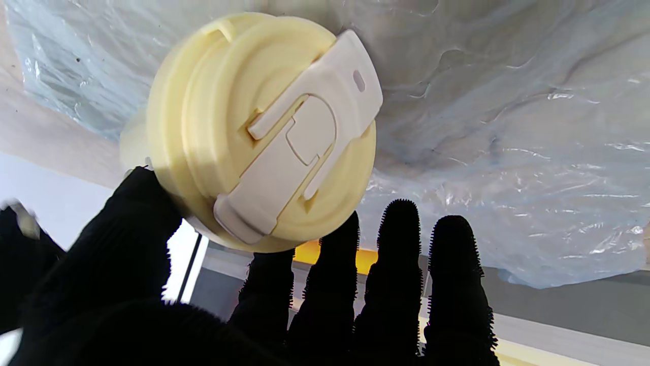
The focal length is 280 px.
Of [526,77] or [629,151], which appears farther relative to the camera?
[629,151]

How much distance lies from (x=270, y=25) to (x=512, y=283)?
0.470m

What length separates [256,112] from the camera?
8.0 cm

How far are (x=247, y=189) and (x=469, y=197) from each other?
0.215 metres

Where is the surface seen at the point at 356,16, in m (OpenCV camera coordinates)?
(0.015, -0.066, 0.104)

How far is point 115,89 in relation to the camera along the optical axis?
20.6cm

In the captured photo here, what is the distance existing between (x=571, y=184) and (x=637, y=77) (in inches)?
3.89

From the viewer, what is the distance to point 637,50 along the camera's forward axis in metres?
0.090

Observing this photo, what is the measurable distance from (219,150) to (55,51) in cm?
19.3

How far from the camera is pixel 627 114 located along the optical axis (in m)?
0.115

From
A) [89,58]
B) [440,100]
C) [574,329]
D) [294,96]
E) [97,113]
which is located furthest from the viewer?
[574,329]

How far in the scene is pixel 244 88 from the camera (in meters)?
0.077

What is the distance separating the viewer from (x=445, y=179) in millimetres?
214

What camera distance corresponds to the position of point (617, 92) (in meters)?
0.106

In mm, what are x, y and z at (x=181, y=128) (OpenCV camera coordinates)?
(-38, -18, 77)

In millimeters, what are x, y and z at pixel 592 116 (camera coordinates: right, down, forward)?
(122, -34, 121)

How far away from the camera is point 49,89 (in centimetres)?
23.3

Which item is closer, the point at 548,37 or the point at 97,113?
the point at 548,37

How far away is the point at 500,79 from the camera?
0.376 feet

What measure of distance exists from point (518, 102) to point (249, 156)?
0.402 feet

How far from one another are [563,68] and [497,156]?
71 mm

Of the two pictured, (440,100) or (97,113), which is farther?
(97,113)

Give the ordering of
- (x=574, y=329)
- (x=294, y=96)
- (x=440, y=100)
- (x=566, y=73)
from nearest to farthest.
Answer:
(x=294, y=96), (x=566, y=73), (x=440, y=100), (x=574, y=329)
